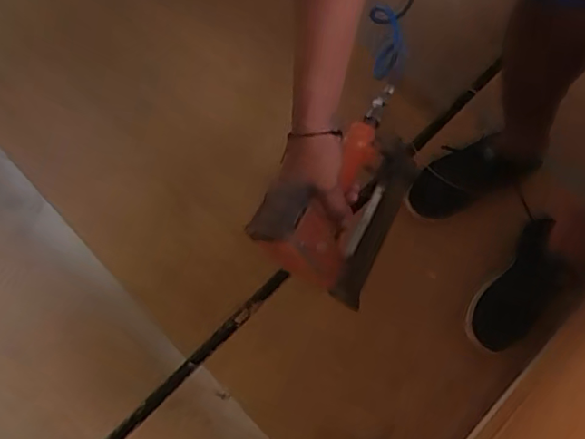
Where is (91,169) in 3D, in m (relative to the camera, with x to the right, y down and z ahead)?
(-0.371, -0.093, 1.048)

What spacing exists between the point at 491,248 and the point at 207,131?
0.70 m

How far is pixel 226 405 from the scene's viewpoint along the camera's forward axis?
0.86m

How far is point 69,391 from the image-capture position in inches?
41.26

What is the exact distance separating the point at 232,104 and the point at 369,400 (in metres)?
0.82

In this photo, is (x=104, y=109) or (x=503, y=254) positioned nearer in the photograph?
(x=503, y=254)

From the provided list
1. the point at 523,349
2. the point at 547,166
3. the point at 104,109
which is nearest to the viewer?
the point at 523,349

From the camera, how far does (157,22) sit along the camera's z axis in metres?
1.27

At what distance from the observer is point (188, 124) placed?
1.27 meters

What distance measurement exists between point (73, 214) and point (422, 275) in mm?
616

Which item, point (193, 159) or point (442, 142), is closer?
point (442, 142)

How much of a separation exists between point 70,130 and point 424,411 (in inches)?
30.33

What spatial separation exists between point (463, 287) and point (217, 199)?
63.9 centimetres

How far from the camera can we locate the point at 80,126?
3.412ft

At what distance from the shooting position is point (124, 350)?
1154mm

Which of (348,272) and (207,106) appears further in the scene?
(207,106)

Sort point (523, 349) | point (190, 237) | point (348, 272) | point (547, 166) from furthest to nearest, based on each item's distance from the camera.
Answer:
point (190, 237), point (547, 166), point (523, 349), point (348, 272)

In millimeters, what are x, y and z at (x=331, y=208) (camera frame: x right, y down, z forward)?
(40, -12, 571)

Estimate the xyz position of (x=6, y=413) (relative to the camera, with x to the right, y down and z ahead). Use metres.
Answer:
(-0.477, 0.324, 0.955)

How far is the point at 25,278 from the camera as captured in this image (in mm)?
1017

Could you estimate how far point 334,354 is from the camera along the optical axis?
2.914 feet

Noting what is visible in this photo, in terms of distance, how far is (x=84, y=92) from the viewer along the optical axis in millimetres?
1083

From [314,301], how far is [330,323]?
45 mm
